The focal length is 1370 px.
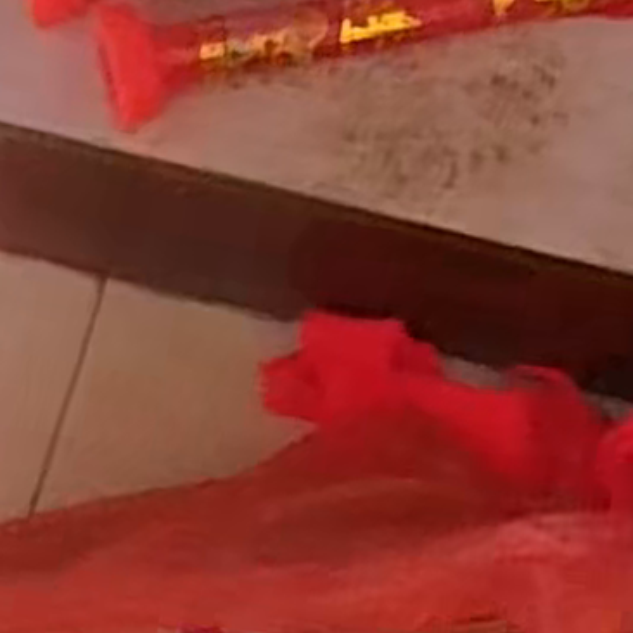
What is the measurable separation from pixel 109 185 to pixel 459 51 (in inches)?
7.11

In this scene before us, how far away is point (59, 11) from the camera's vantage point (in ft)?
1.52

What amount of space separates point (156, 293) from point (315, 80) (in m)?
0.16

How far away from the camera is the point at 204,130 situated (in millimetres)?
465

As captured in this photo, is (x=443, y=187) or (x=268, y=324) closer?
(x=443, y=187)

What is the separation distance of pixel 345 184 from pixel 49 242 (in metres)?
0.19

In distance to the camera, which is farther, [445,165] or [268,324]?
[268,324]

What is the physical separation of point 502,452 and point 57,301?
203 millimetres

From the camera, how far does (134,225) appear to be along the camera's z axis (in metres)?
0.59

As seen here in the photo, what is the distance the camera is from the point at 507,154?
46.9 centimetres

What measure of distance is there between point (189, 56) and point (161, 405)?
7.39 inches

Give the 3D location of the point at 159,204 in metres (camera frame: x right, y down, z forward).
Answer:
(-0.068, -0.048, 0.593)

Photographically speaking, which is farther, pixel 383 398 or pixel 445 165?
pixel 383 398

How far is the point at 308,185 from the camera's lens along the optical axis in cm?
46.3

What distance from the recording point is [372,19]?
0.46 m

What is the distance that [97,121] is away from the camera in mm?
467

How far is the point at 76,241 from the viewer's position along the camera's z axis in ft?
1.96

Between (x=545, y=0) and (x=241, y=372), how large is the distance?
0.709 ft

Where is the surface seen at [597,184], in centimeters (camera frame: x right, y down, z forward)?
(9.5, -4.5, 46.8)

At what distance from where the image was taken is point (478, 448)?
0.54m

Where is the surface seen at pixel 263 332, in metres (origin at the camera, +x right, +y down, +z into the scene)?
(-0.023, 0.007, 0.604)
